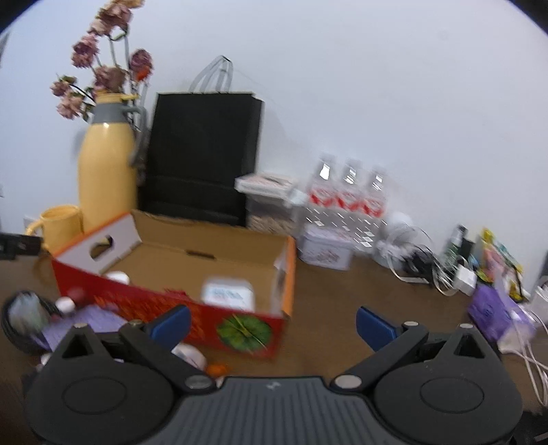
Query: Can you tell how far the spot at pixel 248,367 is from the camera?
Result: around 25.7 centimeters
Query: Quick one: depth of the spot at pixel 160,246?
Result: around 47.1 centimeters
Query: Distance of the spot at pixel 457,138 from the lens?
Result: around 48.4 centimeters
